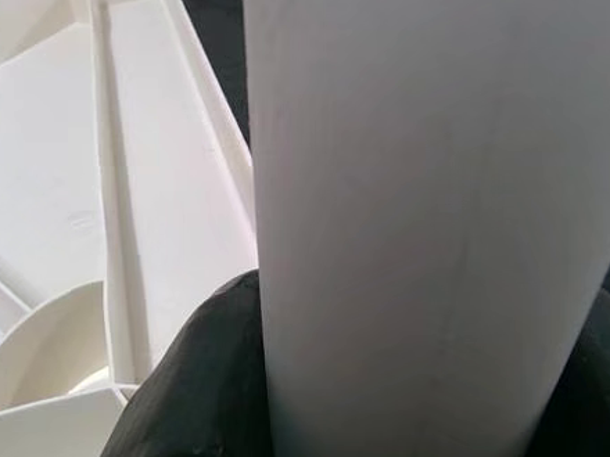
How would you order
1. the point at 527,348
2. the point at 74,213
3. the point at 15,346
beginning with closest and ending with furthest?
1. the point at 527,348
2. the point at 15,346
3. the point at 74,213

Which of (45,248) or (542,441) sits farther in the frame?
(45,248)

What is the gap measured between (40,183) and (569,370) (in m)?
0.22

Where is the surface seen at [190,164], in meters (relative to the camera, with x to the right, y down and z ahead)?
(-0.048, -0.027, 0.237)

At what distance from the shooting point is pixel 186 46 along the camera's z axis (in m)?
0.33

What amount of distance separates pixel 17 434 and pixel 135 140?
0.16 meters

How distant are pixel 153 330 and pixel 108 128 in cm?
13.0

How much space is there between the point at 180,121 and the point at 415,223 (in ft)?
0.77

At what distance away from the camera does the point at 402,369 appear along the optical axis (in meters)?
0.05

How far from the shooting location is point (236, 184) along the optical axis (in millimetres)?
221

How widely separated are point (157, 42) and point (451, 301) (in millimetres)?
341

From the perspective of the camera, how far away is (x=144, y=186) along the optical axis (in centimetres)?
22.5

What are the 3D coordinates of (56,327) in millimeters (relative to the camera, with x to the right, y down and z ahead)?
(-68, 27, 156)

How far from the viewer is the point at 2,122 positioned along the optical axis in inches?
10.99

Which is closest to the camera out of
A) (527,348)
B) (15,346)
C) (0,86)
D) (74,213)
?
(527,348)

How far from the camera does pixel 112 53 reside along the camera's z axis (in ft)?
1.11

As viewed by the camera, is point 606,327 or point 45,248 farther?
point 45,248

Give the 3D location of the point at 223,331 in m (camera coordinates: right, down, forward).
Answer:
(-0.010, 0.012, 0.066)

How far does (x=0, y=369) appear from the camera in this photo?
5.63 inches

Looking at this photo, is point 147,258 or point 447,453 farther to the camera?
point 147,258

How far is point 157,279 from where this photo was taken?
0.18m

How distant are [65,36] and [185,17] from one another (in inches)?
3.21

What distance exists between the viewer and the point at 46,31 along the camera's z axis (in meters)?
0.37
